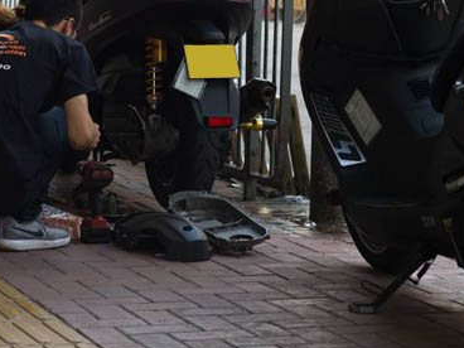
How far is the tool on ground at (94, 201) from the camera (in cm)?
654.7
